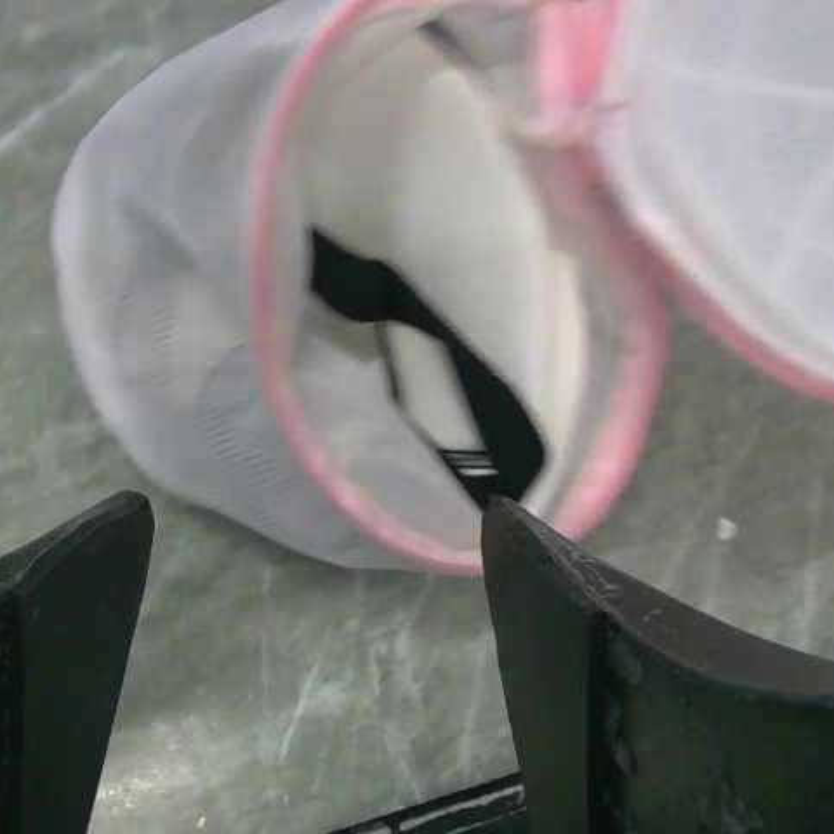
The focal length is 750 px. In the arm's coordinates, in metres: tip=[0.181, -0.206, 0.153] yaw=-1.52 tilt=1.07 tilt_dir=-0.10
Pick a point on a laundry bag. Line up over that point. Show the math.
Laundry bag: at (369, 329)
Where the gripper would land: (228, 525)
Error right in the picture ≈ 0.028 m
Error up in the picture ≈ 0.054 m
Picture right, in the arm's axes = (cos(yaw), sin(yaw)) = (cos(-1.52), sin(-1.52)) = (0.051, -0.999)
Picture up, in the arm's axes = (-sin(yaw), cos(yaw)) = (0.999, 0.051)
Move = error right * picture right + error up * picture up = 0.028 * (0.051, -0.999) + 0.054 * (0.999, 0.051) = (0.055, -0.025) m
New position = tip + move = (0.181, -0.206) + (0.055, -0.025) = (0.236, -0.231) m
Length of the move = sqrt(0.055^2 + (-0.025)^2) = 0.060 m
Lined up to begin with (within 0.02 m)? 0.060 >= 0.02, so no
